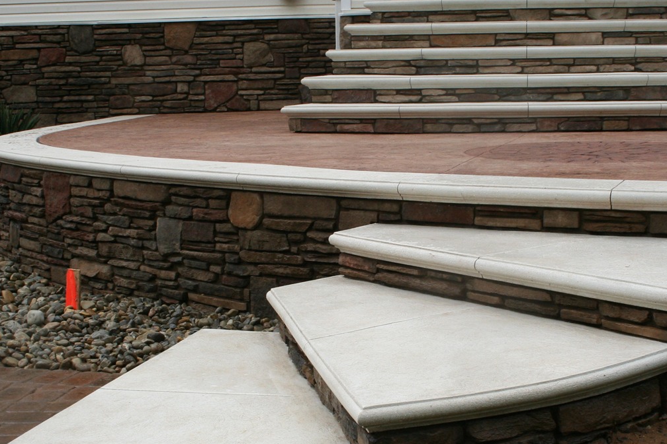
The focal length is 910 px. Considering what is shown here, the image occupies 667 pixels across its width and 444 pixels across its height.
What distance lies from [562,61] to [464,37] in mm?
883

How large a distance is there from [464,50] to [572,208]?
4086 millimetres

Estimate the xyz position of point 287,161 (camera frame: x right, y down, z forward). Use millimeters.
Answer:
(-269, -354, 5368)

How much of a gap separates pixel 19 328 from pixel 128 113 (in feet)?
18.5

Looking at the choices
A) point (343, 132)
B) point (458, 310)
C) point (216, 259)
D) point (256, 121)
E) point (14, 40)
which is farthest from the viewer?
point (14, 40)

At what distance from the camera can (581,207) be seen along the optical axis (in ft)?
12.4

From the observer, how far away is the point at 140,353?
4632mm

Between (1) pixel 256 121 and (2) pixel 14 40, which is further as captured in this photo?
(2) pixel 14 40

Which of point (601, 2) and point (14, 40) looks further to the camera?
point (14, 40)

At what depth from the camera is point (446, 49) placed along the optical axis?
7.78 metres

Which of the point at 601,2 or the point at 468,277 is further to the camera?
the point at 601,2

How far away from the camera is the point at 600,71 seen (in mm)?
7507

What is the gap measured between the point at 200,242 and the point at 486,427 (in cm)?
266

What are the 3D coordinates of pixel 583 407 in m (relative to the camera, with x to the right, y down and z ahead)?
(0.76, 0.57, 2.73)

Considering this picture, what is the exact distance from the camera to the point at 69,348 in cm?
477

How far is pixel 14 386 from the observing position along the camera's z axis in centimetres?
425

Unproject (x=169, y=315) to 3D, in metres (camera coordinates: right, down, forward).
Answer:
(-0.92, 0.53, 5.10)

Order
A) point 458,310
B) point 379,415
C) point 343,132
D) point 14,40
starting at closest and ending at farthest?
point 379,415, point 458,310, point 343,132, point 14,40

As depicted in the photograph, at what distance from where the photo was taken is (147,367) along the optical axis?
11.8 feet

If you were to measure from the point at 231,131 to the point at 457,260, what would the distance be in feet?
15.0

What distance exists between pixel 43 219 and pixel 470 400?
419 centimetres

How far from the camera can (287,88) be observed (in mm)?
10215

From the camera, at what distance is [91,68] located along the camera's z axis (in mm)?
10481
